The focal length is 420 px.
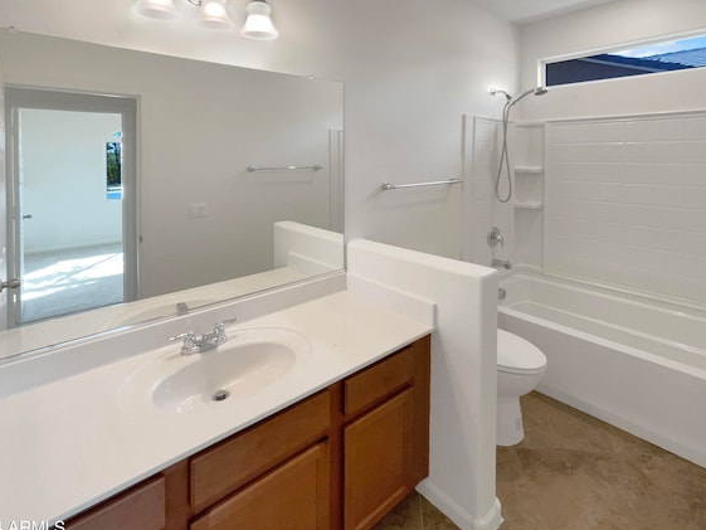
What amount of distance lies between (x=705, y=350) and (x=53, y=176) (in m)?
3.44

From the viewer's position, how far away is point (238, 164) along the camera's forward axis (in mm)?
1703

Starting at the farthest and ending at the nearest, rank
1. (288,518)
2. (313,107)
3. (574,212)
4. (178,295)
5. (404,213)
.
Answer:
(574,212), (404,213), (313,107), (178,295), (288,518)

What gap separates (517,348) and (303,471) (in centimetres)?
139

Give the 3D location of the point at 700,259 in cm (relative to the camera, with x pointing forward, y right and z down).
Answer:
(258, 220, -3)

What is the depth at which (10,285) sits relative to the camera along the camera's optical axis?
1304 mm

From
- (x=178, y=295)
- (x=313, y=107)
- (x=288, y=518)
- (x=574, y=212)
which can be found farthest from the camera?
(x=574, y=212)

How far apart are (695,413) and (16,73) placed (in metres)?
2.99

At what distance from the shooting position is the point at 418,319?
1717 mm

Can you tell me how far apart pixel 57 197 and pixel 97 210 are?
4.7 inches

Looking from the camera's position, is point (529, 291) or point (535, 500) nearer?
point (535, 500)

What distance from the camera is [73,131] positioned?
1326 millimetres

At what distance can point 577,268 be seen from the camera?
3211mm

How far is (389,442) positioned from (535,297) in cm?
234

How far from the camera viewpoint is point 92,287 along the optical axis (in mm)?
1451

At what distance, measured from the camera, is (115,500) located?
901 millimetres

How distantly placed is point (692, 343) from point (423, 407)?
207 cm

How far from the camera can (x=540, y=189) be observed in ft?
11.0

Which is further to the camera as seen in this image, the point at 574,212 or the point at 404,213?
the point at 574,212

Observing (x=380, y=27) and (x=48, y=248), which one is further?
(x=380, y=27)

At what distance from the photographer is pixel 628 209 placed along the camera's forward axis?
9.40 feet

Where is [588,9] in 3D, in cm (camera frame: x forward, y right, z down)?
(284, 165, -179)

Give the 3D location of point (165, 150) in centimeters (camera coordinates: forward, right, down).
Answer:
(152, -67, -41)
